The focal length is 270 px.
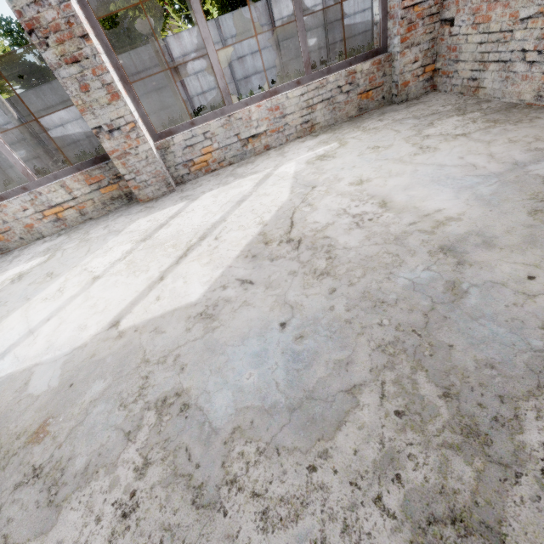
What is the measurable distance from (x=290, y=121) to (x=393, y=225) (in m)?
3.00

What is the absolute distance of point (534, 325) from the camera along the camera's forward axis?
4.69 feet

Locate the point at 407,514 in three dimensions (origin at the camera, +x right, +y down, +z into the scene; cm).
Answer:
(53, 95, 106)

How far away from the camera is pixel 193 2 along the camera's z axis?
340 centimetres

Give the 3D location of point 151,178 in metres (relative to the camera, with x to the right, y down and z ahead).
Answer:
(-1.87, -1.44, 4.22)

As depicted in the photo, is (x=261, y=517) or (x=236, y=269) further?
(x=236, y=269)

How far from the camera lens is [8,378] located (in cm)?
227

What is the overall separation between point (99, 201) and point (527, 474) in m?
5.43

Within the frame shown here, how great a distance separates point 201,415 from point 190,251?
5.85 ft

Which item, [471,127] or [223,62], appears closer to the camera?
[471,127]

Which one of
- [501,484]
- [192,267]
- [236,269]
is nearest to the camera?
[501,484]

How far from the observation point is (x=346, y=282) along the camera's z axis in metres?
2.00

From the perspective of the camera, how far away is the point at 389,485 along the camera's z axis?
1134 mm

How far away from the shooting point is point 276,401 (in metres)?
1.52

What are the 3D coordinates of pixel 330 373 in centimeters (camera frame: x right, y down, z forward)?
(33, 58, 155)

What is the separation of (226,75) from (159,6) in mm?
5488

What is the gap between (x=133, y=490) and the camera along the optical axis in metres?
1.39

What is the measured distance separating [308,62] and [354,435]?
4.81 m

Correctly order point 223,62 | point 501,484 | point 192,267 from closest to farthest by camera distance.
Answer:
point 501,484 < point 192,267 < point 223,62

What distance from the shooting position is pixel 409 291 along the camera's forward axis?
1799 mm

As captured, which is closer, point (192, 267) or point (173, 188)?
point (192, 267)

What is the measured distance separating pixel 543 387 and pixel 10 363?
375 cm

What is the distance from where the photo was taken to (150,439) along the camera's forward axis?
1.56 metres
